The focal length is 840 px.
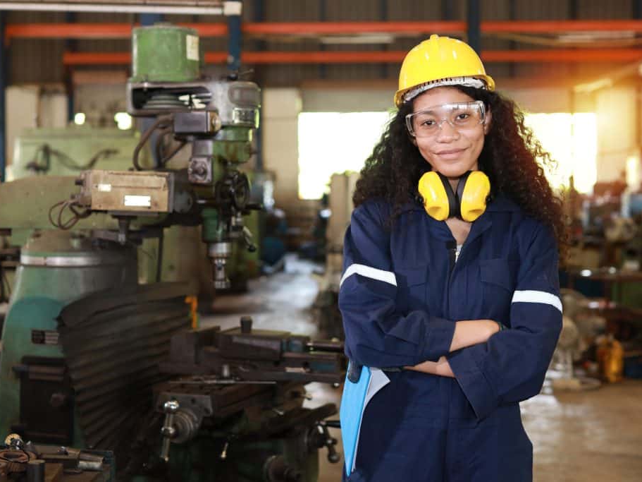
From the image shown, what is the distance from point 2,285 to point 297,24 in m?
5.38

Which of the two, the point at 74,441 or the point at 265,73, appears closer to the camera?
the point at 74,441

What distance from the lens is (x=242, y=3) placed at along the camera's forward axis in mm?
2893

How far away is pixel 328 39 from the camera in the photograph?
11079 mm

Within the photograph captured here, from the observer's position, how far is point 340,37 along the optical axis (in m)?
10.1

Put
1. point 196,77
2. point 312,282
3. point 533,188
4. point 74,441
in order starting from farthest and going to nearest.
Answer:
1. point 312,282
2. point 196,77
3. point 74,441
4. point 533,188

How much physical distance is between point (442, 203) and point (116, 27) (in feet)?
24.9

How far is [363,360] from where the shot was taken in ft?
4.54

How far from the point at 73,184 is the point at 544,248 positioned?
6.69 feet

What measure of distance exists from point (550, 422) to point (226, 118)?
2233 mm

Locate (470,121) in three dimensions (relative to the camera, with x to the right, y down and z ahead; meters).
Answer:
(0.26, -0.21, 1.47)

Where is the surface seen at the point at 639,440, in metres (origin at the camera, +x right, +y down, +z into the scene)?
(1.35, 0.85, 3.56)

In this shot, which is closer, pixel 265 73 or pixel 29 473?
pixel 29 473

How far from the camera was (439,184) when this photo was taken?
1430 mm

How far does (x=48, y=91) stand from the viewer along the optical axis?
11498 mm

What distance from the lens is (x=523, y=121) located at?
1628 mm

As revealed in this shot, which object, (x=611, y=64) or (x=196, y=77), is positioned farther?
(x=611, y=64)

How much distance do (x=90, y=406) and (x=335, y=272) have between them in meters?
3.50

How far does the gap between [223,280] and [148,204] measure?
362 mm

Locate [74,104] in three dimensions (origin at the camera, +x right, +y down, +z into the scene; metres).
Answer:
(-3.33, -1.85, 11.33)

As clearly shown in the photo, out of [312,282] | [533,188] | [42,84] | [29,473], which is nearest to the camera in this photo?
[29,473]

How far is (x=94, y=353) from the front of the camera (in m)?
2.30

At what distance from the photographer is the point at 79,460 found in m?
1.47
